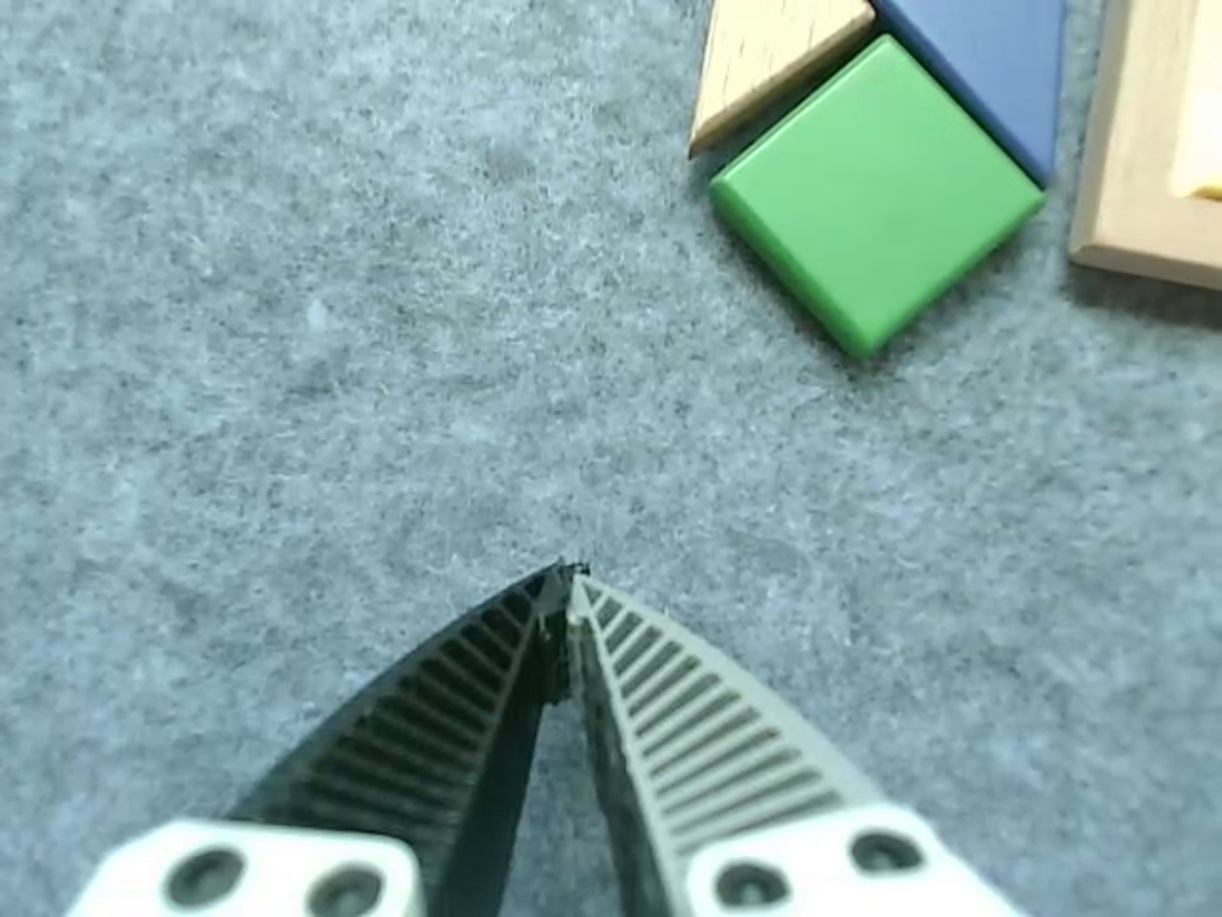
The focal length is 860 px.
narrower than 18 mm, the green square at pixel x=875, y=195?
no
Could you estimate how far the blue triangle at pixel x=990, y=48 is from the camera?
128 mm
